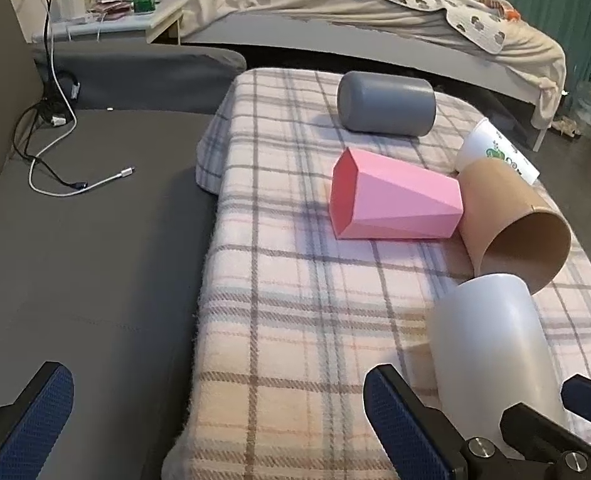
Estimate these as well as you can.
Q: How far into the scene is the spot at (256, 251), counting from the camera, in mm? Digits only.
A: 274
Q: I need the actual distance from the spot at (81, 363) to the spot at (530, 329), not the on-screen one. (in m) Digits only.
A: 0.440
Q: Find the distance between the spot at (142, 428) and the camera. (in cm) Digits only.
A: 35.2
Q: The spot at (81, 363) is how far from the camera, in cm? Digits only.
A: 38.4
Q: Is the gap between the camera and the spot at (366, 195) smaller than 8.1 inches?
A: no
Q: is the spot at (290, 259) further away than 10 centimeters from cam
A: yes
